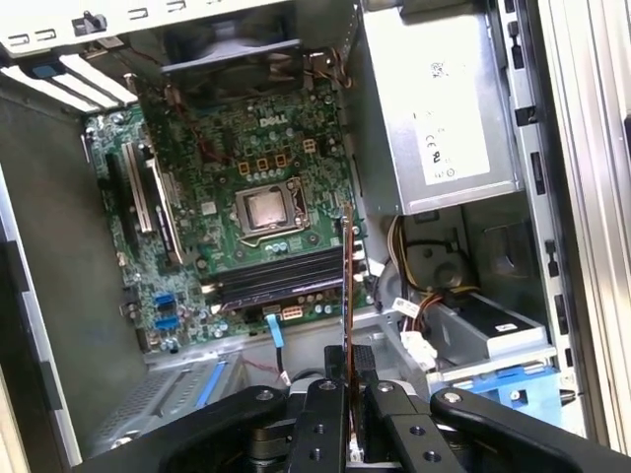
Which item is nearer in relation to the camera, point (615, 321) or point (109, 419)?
point (615, 321)

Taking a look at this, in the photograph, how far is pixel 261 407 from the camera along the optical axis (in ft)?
0.334

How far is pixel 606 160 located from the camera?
229mm

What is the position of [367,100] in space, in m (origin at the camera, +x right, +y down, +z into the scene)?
(0.037, -0.102, 0.282)

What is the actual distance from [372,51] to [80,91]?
250 mm

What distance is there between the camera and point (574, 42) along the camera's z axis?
0.225 meters

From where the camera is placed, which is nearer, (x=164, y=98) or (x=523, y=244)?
(x=523, y=244)

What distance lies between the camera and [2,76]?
0.904 feet

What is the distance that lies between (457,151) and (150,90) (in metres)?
0.263

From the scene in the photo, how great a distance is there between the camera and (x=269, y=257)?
39.3 centimetres

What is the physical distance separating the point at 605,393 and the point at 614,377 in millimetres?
12

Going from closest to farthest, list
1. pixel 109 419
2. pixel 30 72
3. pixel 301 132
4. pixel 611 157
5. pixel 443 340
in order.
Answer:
1. pixel 611 157
2. pixel 30 72
3. pixel 109 419
4. pixel 443 340
5. pixel 301 132

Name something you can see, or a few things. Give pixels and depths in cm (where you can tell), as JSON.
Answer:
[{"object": "ram", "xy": [347, 286]}, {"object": "processor socket", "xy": [268, 209], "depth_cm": 38.5}]

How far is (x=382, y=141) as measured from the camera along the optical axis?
26.5 centimetres

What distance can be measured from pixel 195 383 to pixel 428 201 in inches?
9.97

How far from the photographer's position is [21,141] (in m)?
0.291

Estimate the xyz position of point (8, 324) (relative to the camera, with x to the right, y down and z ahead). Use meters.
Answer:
(-0.187, 0.051, 0.234)

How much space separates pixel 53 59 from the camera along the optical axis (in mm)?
248
